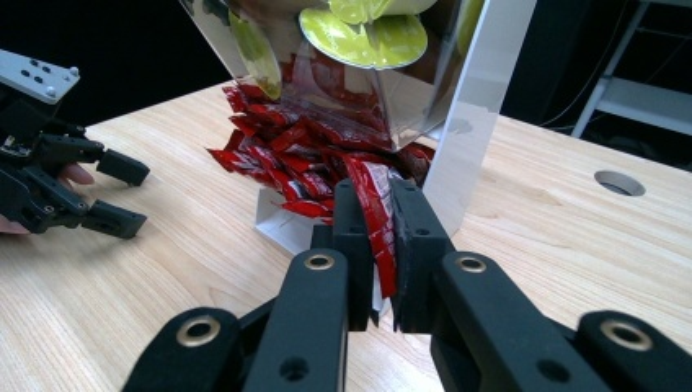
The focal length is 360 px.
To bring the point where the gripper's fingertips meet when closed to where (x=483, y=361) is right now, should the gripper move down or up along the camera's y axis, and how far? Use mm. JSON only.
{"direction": "down", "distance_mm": 18}

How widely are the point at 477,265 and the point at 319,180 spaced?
14.1 centimetres

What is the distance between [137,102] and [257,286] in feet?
3.60

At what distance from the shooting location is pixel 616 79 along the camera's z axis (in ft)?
5.13

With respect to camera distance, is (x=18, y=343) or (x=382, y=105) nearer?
(x=382, y=105)

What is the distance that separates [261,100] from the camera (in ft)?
0.72

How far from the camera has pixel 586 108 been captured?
149.8 centimetres

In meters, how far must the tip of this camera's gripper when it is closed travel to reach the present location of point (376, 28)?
0.08

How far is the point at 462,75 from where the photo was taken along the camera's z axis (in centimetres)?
17.5

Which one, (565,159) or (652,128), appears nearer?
(565,159)

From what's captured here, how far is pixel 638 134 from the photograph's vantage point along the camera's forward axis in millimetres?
1713

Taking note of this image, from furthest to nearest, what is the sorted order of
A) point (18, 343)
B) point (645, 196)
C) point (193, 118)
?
1. point (193, 118)
2. point (645, 196)
3. point (18, 343)

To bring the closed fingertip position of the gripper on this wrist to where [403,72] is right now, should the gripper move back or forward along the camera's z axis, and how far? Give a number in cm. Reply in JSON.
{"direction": "forward", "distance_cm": 3.5}

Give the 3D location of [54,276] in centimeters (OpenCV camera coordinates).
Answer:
(-21.6, 5.9, 26.2)

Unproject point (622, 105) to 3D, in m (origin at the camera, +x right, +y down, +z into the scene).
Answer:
(1.137, -0.374, 1.435)

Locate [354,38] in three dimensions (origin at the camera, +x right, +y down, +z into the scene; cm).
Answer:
(0.4, -6.1, 13.5)

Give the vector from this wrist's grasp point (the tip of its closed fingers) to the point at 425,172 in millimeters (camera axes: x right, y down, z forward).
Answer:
(37, -22, 90)

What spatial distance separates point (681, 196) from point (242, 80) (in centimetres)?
46.2

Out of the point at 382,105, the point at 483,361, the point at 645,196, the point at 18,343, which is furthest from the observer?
the point at 645,196

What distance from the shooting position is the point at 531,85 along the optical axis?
141.3 cm

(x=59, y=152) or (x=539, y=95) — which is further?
(x=539, y=95)

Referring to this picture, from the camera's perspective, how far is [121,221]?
0.914ft

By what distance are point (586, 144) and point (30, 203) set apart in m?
0.58

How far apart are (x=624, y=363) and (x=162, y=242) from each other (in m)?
0.31

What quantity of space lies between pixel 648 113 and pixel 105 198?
5.956 feet

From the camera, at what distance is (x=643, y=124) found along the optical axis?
1678 millimetres

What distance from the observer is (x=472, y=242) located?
309 mm
